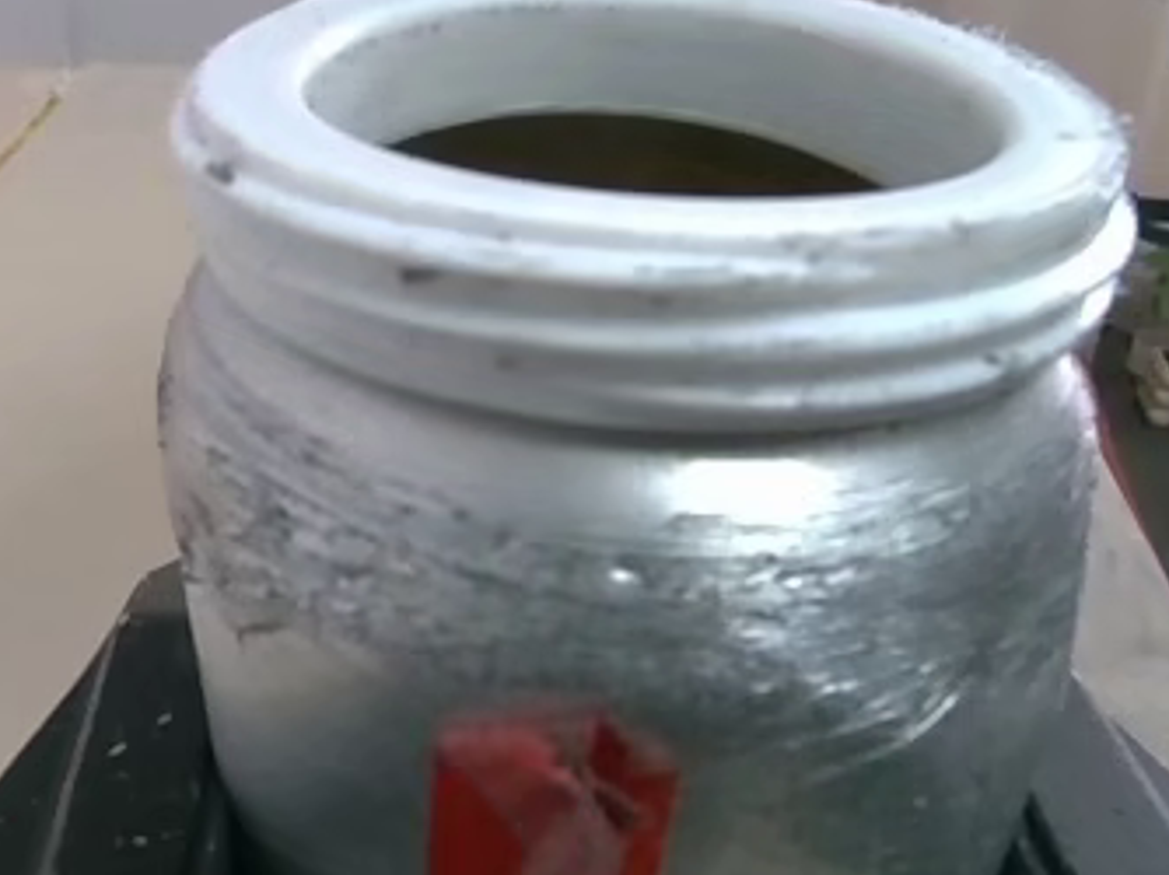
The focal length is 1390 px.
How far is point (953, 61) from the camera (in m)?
0.06
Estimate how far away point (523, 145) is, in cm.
7.0
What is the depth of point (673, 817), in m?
0.06
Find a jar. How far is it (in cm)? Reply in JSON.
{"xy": [624, 390], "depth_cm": 5.1}
